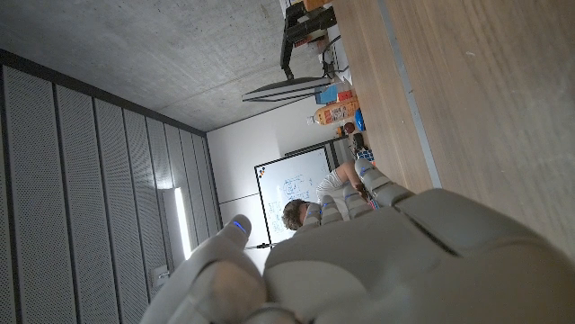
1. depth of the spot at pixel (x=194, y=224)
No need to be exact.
78 inches.
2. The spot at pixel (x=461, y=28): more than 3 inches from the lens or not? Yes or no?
Yes.
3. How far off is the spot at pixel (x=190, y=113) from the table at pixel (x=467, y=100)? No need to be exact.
89 inches.
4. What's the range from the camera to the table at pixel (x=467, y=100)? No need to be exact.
6 inches.
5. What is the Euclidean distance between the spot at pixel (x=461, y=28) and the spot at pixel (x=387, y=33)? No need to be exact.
6 inches.
